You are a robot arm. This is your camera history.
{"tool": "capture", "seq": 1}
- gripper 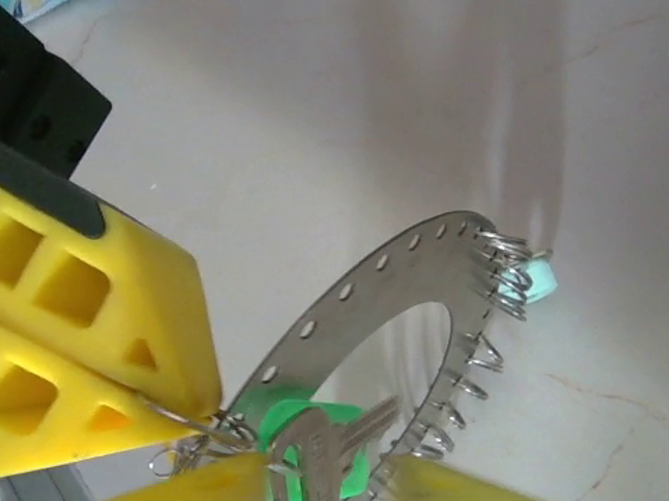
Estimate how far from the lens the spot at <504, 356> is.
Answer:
Roughly 23.5cm
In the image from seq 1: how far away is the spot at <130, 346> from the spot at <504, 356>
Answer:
Roughly 18.2cm
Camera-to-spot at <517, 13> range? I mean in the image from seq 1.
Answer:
Roughly 28.0cm
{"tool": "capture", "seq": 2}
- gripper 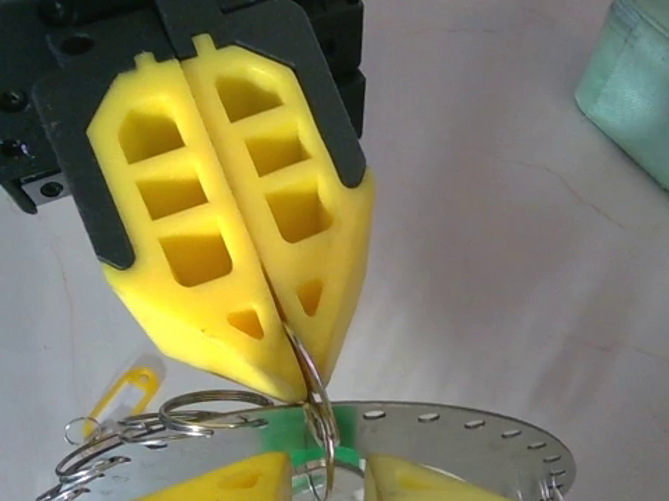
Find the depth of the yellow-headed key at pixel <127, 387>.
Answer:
Roughly 29.5cm
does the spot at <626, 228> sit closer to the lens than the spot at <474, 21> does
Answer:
Yep
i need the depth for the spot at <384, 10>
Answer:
Roughly 58.8cm
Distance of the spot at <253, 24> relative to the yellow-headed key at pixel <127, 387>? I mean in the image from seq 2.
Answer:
Roughly 24.4cm
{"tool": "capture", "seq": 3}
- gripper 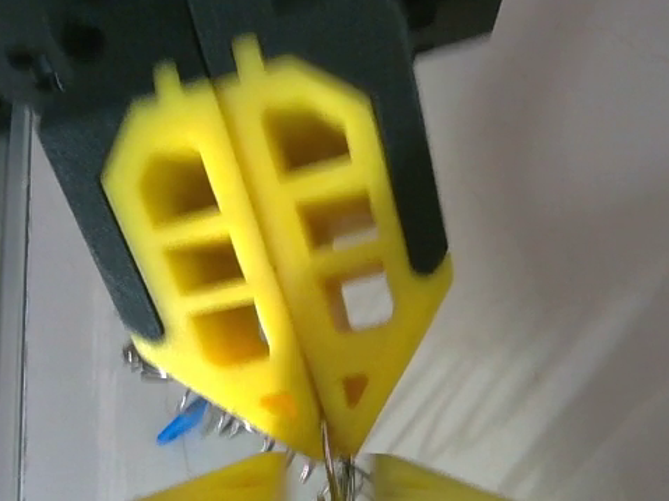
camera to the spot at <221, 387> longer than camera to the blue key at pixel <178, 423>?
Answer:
Nope
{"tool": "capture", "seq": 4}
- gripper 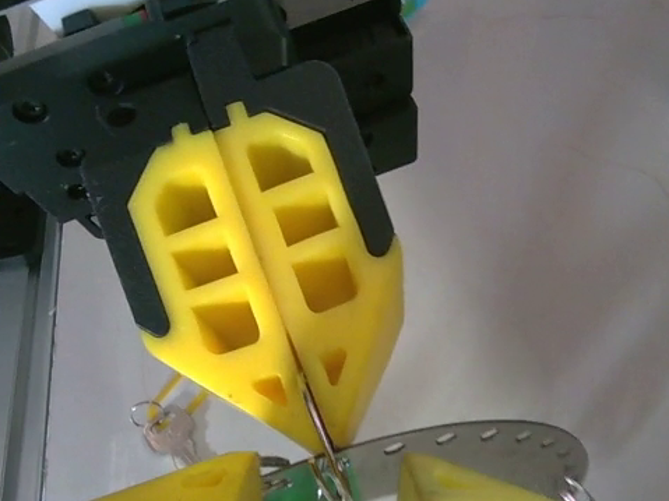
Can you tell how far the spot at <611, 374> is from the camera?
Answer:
Roughly 29.4cm
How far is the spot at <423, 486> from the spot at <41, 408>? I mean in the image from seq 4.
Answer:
Roughly 29.2cm
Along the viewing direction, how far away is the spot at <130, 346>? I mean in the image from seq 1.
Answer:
Roughly 9.1cm
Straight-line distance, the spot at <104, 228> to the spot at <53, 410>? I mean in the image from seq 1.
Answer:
Roughly 3.1cm
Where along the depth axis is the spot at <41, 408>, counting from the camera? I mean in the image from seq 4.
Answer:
Roughly 30.0cm
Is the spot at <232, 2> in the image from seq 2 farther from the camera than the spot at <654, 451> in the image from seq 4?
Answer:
Nope
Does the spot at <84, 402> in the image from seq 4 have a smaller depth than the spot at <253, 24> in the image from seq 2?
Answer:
Nope
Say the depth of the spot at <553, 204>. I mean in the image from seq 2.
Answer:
Roughly 39.8cm
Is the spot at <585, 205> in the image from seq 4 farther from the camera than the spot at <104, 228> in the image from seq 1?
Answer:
Yep
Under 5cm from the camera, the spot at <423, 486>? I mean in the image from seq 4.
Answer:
Nope
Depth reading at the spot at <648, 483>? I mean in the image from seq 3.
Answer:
Roughly 24.9cm
